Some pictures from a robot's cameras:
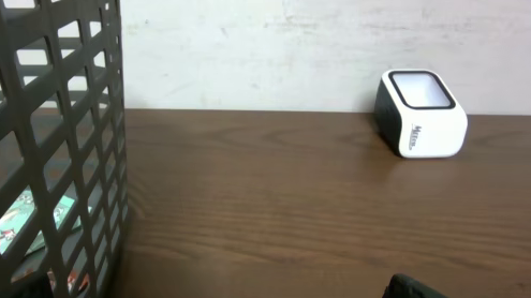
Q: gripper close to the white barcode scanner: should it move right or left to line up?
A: right
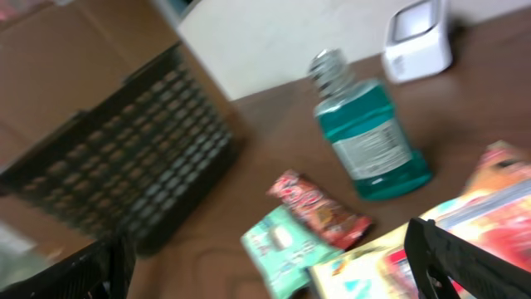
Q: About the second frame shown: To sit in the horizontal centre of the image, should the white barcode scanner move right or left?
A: left
